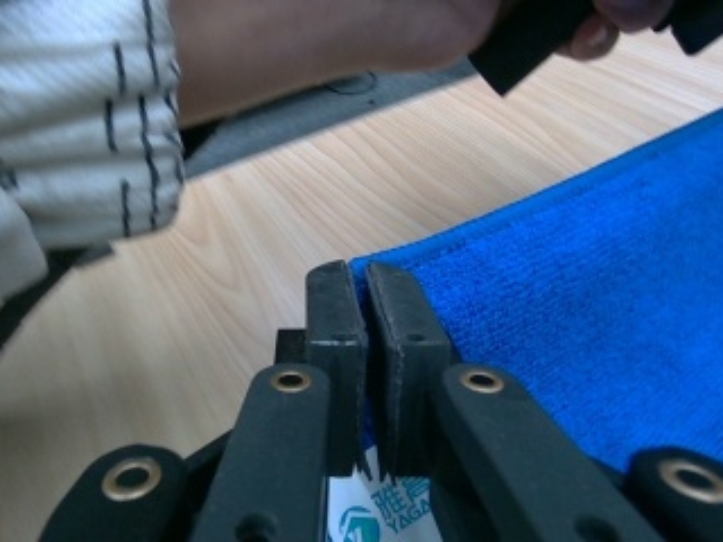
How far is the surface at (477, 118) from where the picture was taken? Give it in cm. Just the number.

35.0

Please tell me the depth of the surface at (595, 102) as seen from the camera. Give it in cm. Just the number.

36.6

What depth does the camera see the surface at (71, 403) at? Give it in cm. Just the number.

19.4

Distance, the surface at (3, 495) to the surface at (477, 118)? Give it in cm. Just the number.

33.9

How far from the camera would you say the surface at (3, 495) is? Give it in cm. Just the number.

16.8

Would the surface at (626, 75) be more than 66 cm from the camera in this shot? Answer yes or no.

no

